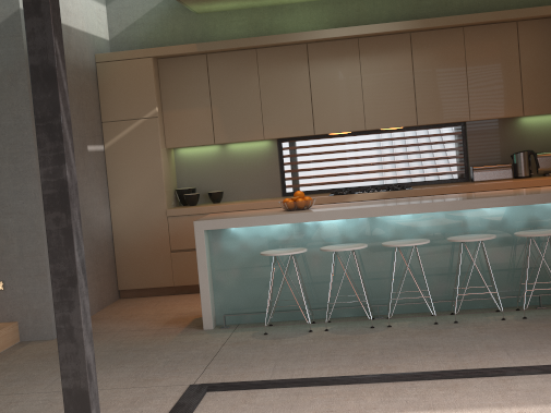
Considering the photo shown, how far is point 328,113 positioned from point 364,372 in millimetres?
4393

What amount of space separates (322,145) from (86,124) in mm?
2598

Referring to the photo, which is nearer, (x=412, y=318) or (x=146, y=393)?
(x=146, y=393)

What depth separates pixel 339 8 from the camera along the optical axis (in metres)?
10.2

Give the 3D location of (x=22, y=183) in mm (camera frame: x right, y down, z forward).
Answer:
(-2113, -191, 7981)

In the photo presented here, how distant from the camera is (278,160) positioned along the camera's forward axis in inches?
411

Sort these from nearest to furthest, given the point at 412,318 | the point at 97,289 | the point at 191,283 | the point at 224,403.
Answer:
1. the point at 224,403
2. the point at 412,318
3. the point at 97,289
4. the point at 191,283

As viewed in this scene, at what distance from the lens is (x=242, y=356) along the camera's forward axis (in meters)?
6.75

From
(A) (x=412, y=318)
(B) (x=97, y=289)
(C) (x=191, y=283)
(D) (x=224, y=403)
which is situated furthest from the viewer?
(C) (x=191, y=283)

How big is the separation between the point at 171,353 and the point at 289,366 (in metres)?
1.12

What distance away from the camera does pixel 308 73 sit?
9.92 m

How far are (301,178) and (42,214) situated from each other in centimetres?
342

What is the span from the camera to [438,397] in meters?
5.38

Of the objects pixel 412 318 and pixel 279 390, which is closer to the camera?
pixel 279 390

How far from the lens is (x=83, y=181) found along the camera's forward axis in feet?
30.2

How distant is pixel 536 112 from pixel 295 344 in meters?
4.14

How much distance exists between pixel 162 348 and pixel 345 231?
1.78 meters

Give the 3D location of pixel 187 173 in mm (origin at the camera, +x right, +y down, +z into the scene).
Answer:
(-969, -358, 10527)

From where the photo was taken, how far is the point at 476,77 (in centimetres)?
975

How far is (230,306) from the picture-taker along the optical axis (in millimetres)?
8034

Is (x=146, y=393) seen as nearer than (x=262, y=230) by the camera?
Yes

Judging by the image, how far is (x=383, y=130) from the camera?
10388 millimetres

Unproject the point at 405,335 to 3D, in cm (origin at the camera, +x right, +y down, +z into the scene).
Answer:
(94, 93, 704)
